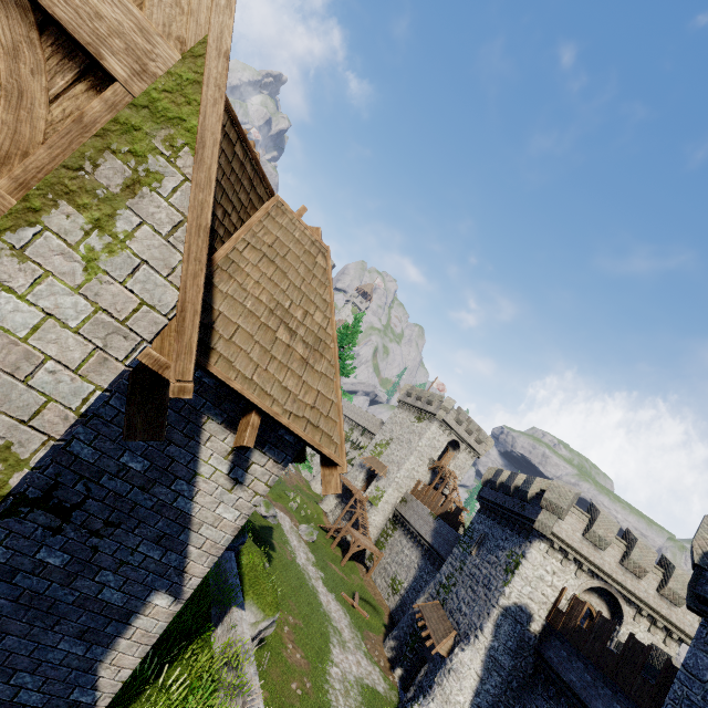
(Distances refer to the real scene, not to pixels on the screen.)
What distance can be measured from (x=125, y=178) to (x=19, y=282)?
31.9 inches

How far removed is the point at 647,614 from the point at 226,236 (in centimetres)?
3037

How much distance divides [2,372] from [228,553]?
14659 millimetres

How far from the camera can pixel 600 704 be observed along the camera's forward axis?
1570 cm

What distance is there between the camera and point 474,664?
20.1 meters

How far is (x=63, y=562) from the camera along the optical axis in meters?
4.71

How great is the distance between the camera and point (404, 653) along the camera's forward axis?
85.7 feet

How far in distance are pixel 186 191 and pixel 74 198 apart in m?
0.58

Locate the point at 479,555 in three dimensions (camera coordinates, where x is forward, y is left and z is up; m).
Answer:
(26.20, -9.29, -14.94)

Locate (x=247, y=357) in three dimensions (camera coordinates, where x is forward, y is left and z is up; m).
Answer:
(5.20, 1.57, -0.06)

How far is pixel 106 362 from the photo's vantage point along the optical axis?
2.12m

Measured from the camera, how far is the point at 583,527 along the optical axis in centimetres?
2158

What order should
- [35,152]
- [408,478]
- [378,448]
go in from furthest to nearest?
[378,448] → [408,478] → [35,152]

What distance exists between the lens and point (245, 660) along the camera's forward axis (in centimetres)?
963

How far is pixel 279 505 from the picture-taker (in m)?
41.9

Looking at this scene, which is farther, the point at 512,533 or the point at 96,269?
the point at 512,533

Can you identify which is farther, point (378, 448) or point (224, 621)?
point (378, 448)

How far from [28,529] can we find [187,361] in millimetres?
4372

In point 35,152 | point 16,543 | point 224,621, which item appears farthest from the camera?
point 224,621

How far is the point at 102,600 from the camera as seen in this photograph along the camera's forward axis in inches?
195

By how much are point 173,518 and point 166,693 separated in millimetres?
4784

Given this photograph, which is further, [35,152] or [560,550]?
[560,550]

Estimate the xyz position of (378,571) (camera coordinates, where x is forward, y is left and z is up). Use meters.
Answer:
(40.72, -2.86, -25.00)
